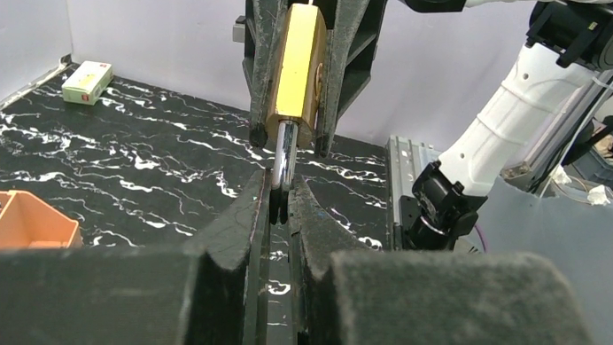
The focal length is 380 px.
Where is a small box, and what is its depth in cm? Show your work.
Pixel: (83, 87)
Edges: (75, 71), (100, 94)
Size in the image = √((100 − 75)² + (94 − 71)²) = 34 px
Actual size ≈ 7.0 cm
Depth = focal length × actual size / size in the image = 380 × 7.0 / 34 = 78.2 cm
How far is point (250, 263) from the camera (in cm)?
6.1
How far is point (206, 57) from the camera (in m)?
0.807
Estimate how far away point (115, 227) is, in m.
0.525
